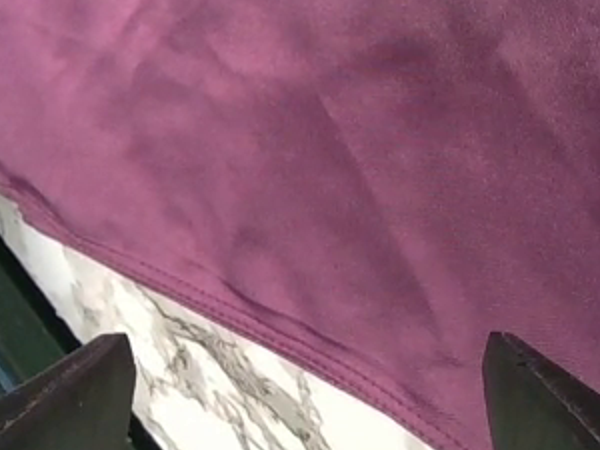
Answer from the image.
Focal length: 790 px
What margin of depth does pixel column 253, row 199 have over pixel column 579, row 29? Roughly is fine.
77 mm
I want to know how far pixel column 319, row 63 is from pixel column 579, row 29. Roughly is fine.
68 mm
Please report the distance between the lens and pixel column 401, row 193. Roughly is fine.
204 mm
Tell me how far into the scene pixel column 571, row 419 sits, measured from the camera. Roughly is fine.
98 mm
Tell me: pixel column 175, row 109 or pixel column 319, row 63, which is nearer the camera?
Pixel column 319, row 63
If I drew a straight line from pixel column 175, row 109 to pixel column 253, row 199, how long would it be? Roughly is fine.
37 mm
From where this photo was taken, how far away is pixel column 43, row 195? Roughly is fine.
301 mm
